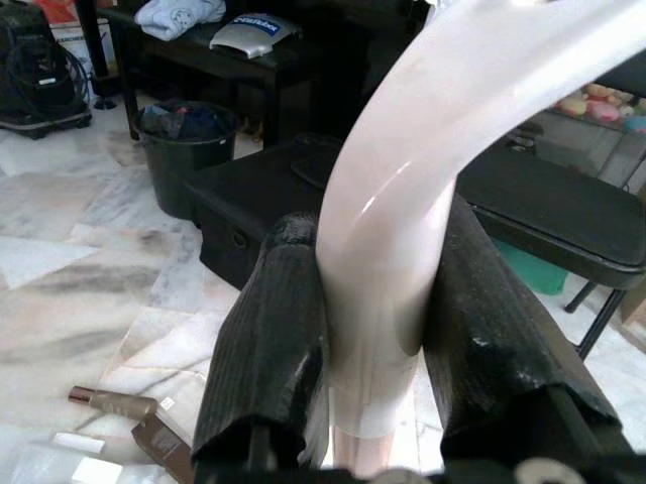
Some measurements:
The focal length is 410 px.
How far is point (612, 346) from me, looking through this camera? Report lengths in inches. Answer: roughly 41.6in
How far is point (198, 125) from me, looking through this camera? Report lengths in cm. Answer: roughly 110.5cm
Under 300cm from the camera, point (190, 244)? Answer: yes
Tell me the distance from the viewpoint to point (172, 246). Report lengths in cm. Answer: roughly 111.0cm
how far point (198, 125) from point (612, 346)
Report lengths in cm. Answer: roughly 123.5cm
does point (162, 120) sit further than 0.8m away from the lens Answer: yes
